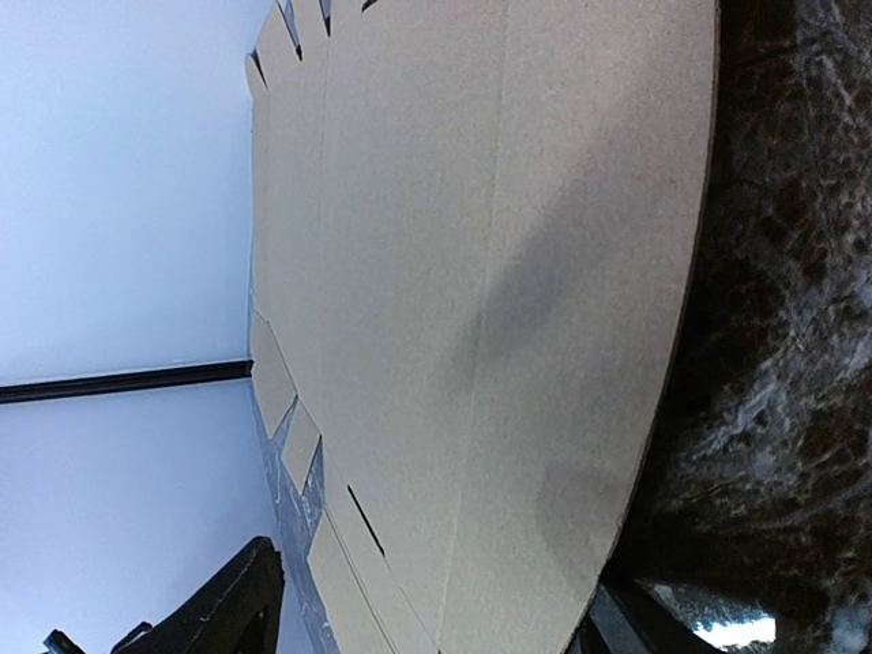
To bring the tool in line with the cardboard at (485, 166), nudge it right.
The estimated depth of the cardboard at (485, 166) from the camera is 10.7 cm.
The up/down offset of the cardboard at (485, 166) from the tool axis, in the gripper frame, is 7.6 cm up.
